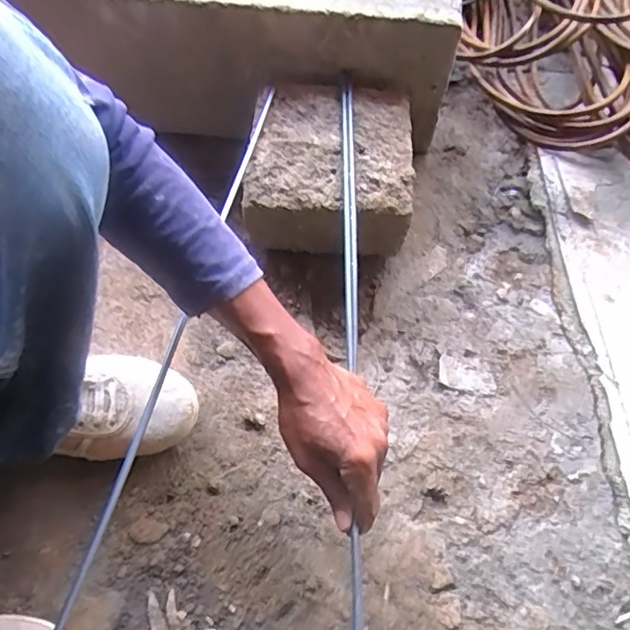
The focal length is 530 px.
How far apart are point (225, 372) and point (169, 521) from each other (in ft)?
0.568

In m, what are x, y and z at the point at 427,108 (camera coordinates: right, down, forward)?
(0.154, -0.283, 0.732)

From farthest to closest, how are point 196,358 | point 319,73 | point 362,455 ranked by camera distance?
1. point 319,73
2. point 196,358
3. point 362,455

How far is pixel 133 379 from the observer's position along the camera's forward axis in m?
0.537

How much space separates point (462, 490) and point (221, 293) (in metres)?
0.331

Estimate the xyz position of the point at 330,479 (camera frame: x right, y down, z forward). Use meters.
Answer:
(0.013, 0.137, 0.444)

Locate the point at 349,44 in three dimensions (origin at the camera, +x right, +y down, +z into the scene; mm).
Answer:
(43, -335, 660)

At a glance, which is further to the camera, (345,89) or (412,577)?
(345,89)

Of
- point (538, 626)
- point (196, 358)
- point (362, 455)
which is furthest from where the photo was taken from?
point (196, 358)

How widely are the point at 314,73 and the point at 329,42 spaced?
1.57 inches

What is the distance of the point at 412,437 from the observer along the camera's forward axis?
0.602 metres

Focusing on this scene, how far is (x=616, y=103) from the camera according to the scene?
708 millimetres

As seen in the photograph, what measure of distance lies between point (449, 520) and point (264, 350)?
0.275 meters

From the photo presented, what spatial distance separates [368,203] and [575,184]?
347 mm

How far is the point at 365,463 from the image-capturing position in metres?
0.427

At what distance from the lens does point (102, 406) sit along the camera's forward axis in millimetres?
512

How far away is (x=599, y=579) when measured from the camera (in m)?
0.507

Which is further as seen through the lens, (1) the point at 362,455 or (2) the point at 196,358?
(2) the point at 196,358

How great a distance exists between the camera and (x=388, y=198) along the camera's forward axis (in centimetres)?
61.3

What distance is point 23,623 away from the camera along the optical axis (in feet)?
1.398

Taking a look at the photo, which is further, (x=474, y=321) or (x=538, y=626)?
(x=474, y=321)

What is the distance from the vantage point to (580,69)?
869 millimetres

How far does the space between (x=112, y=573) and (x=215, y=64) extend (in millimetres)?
594
